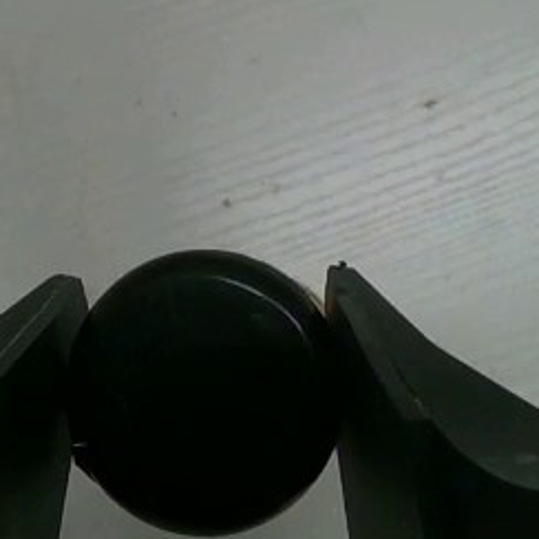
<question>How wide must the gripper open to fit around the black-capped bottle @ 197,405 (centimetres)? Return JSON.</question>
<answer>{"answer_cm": 3.7}</answer>
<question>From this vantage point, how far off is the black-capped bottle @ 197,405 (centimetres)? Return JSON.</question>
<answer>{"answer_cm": 11.9}</answer>
